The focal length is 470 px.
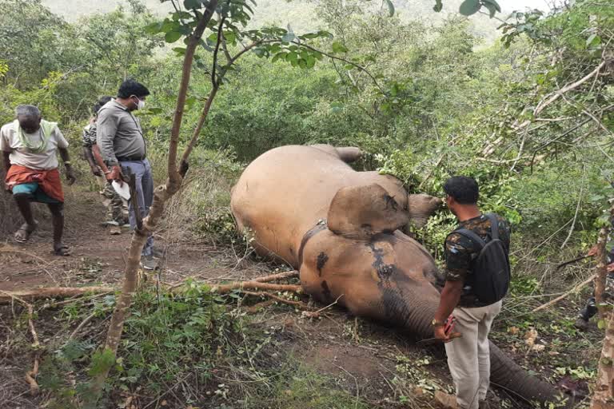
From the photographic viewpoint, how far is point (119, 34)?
11.0 m

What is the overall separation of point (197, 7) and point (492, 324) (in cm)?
364

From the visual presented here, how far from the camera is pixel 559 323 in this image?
174 inches

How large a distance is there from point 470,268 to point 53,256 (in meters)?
3.96

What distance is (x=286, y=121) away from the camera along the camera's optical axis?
27.4 feet

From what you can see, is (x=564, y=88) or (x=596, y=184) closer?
(x=596, y=184)

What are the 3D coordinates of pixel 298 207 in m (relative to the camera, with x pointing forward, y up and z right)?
(4.68, -0.03, -0.08)

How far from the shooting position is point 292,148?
19.7 ft

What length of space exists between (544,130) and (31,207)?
601 centimetres

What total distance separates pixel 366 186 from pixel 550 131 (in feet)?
8.68

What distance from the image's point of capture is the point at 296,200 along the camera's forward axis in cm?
478

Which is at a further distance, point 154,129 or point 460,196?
point 154,129

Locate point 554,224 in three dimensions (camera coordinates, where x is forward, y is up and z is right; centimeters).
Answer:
(541, -23, 285)

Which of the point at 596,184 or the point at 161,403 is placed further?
the point at 596,184

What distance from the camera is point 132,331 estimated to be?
2896mm

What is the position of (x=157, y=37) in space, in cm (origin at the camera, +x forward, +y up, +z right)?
(1136, 402, -362)

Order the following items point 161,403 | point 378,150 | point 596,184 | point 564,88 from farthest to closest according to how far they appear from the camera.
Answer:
1. point 378,150
2. point 564,88
3. point 596,184
4. point 161,403

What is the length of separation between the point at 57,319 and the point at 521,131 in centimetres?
488

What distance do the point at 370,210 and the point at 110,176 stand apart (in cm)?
234

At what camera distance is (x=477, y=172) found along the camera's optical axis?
5121mm

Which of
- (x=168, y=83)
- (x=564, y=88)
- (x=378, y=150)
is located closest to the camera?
(x=564, y=88)

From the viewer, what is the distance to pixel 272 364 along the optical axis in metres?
3.11

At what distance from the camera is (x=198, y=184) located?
680 centimetres
